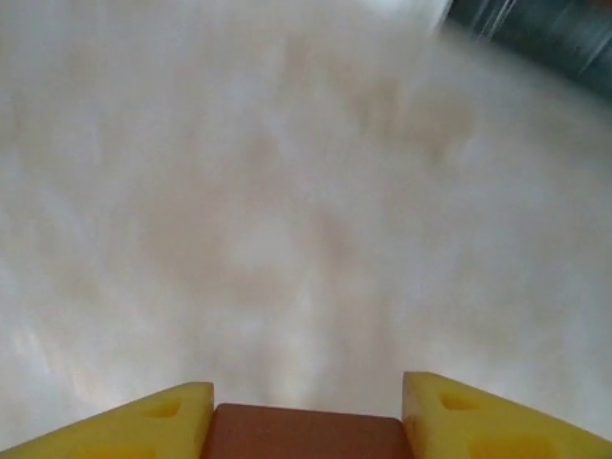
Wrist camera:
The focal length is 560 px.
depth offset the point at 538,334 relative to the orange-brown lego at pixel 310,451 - 11.5 centimetres
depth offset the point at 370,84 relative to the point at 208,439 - 13.3 centimetres
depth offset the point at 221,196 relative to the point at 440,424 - 13.1 centimetres
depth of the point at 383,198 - 20.1 centimetres
